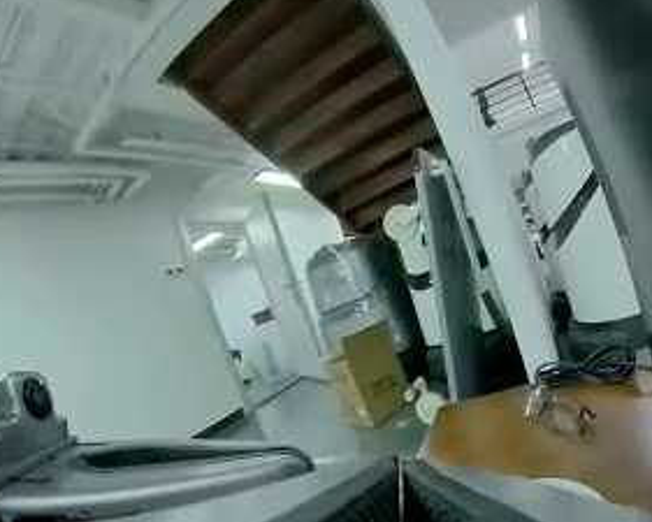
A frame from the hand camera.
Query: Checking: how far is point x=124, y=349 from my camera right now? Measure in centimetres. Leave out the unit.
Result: 370.7
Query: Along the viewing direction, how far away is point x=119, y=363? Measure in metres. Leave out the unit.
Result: 3.619
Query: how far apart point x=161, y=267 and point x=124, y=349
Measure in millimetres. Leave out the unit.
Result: 1134
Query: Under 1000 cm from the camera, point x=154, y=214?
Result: Yep
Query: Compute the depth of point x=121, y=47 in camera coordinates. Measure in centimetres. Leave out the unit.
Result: 256.1
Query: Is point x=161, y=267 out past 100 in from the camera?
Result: Yep
